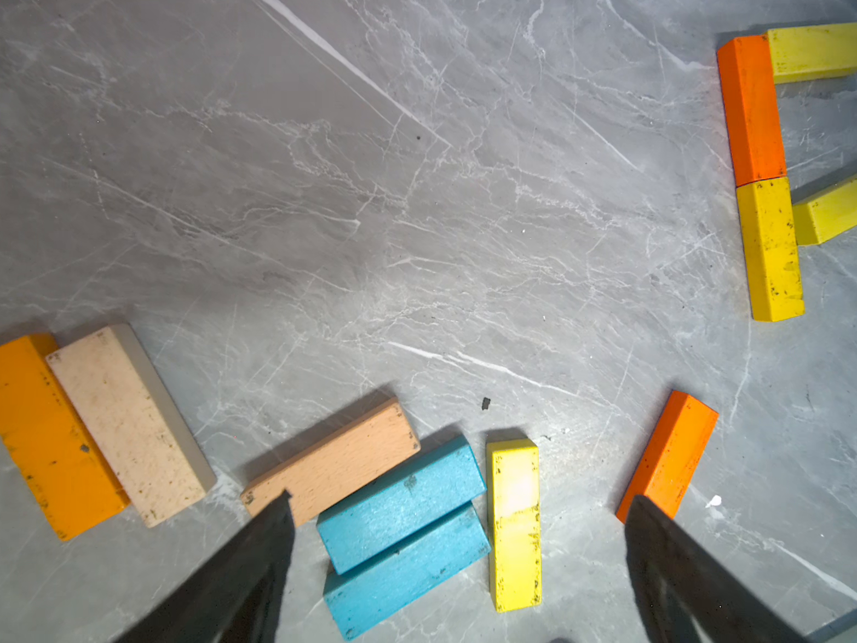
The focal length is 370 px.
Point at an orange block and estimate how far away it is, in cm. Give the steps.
Location: (684, 429)
Opposite edges: (644, 453), (692, 475)
Apparent size = √((692 − 644)² + (475 − 453)²) = 53 px
Actual size ≈ 3.3 cm
Distance = focal length × actual size / apparent size = 370 × 3.3 / 53 = 23.0 cm
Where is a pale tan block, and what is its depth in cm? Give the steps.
Location: (103, 370)
Opposite edges: (84, 337), (184, 507)
Apparent size = √((184 − 84)² + (507 − 337)²) = 197 px
Actual size ≈ 8.8 cm
Distance = focal length × actual size / apparent size = 370 × 8.8 / 197 = 16.5 cm
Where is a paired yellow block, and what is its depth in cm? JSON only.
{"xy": [848, 203], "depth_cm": 26.2}
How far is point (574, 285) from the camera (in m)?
0.236
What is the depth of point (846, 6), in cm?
28.1
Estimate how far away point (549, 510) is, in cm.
23.6
